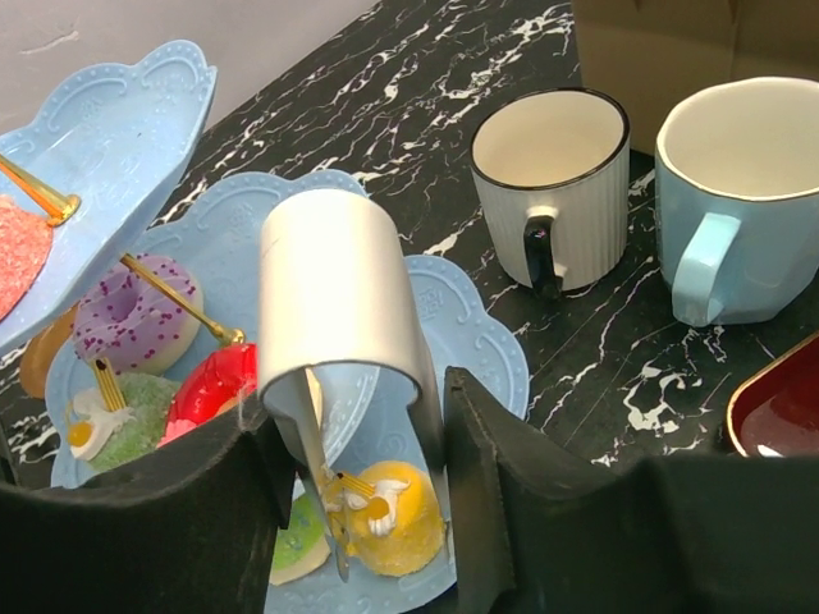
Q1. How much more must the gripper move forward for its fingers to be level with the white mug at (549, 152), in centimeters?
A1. 18.2

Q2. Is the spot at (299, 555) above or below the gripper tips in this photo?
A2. below

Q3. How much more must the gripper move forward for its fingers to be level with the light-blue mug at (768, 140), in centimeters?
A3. 14.0

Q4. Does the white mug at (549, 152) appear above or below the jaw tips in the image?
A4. above

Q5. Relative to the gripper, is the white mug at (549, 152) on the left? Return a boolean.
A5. false

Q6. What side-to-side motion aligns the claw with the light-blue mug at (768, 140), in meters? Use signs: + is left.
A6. -0.180

